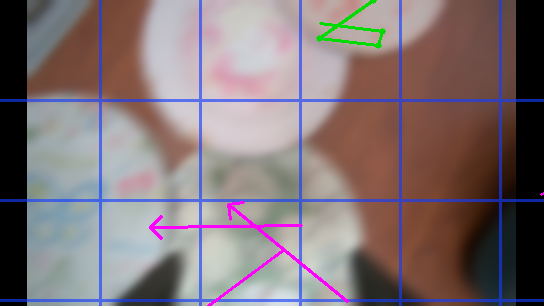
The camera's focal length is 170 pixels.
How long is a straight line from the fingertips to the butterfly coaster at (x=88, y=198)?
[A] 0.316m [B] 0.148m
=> B
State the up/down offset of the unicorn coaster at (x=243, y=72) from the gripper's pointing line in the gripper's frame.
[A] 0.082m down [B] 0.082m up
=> B
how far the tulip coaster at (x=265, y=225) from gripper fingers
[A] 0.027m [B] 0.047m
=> B
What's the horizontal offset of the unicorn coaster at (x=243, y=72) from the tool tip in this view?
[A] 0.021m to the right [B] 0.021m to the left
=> B
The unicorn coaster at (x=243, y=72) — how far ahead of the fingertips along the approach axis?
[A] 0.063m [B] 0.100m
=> B
